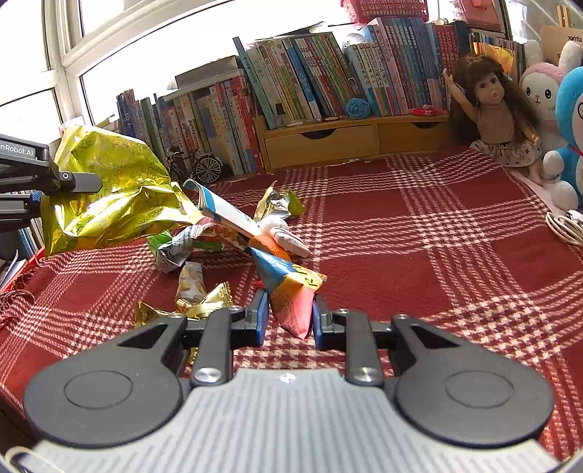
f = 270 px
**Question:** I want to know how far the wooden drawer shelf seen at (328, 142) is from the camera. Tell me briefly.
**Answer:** The wooden drawer shelf seen at (328, 142) is at a depth of 0.549 m.

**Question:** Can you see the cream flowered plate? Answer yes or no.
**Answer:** No.

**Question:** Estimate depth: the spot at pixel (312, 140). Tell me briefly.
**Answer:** Along the camera's viewing axis, the spot at pixel (312, 140) is 0.552 m out.

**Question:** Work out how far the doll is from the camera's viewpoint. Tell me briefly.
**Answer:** The distance between the lens and the doll is 0.359 m.

